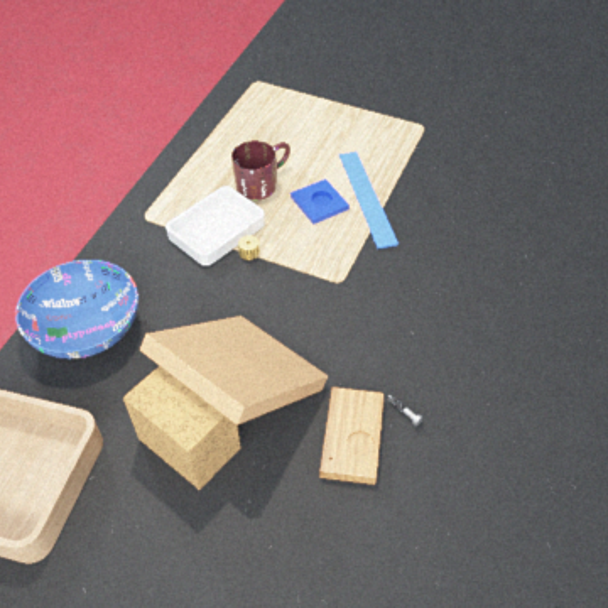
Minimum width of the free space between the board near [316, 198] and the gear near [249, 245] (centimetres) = 10 cm
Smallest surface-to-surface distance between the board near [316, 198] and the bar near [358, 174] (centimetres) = 2 cm
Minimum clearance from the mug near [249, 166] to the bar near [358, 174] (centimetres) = 9 cm
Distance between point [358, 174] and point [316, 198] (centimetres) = 9 cm
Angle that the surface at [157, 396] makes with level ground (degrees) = 0°
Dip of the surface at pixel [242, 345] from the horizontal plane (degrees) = 38°
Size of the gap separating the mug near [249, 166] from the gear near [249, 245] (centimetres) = 10 cm
